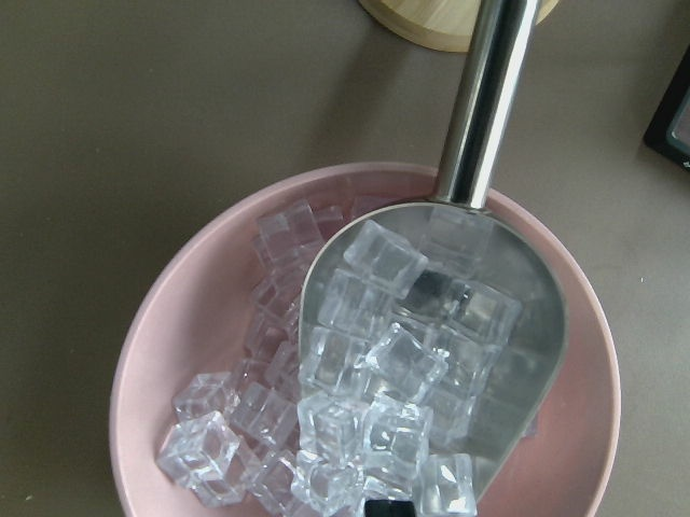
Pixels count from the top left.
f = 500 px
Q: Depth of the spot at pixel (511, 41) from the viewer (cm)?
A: 15.7 centimeters.
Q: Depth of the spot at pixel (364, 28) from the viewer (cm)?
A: 28.1 centimeters.
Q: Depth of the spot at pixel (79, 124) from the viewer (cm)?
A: 26.4 centimeters.
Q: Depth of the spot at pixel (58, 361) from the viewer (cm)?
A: 26.9 centimeters.
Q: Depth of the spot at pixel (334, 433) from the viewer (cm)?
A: 20.0 centimeters.
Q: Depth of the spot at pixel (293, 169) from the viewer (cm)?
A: 28.0 centimeters.
